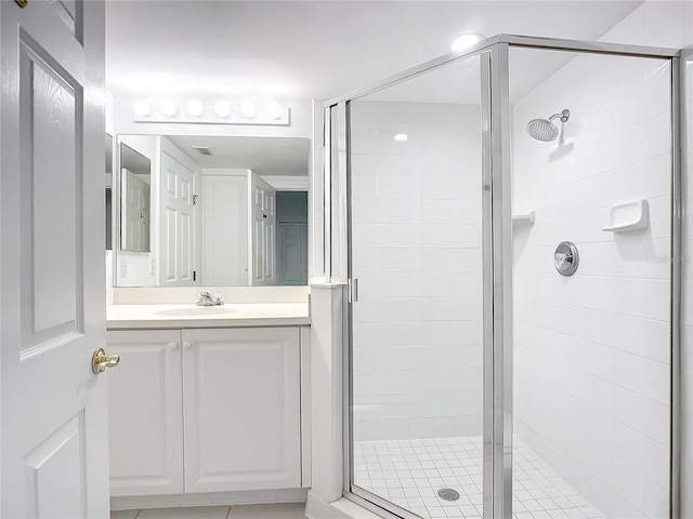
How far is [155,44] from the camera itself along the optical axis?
1868mm

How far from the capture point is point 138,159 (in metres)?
2.48

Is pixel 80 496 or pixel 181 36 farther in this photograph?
pixel 181 36

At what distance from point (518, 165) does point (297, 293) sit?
1440 mm

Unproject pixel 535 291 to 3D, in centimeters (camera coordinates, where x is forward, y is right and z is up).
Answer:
(171, 75, -13)

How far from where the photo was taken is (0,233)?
66 centimetres

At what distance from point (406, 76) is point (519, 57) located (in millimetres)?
414

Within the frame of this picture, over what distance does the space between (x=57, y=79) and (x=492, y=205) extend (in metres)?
1.25

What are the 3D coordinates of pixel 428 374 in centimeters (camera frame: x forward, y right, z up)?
(184, 35, -49)

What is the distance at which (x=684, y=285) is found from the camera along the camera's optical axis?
1.48 metres

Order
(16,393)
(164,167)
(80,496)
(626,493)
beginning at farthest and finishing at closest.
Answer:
(164,167), (626,493), (80,496), (16,393)

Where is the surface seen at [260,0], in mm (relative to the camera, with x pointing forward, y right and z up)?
(1578, -313, 944)

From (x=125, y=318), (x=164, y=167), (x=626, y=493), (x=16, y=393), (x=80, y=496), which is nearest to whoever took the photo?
(x=16, y=393)

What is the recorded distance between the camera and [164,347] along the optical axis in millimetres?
1936

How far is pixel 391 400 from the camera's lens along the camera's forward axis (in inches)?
73.9

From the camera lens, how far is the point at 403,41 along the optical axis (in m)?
1.85

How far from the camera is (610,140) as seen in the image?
1605mm

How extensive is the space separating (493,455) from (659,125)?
1283 millimetres

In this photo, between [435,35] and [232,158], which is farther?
[232,158]

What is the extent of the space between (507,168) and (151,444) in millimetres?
1876

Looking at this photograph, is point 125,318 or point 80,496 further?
point 125,318

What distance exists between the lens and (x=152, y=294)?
8.18ft

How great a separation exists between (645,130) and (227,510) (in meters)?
2.35
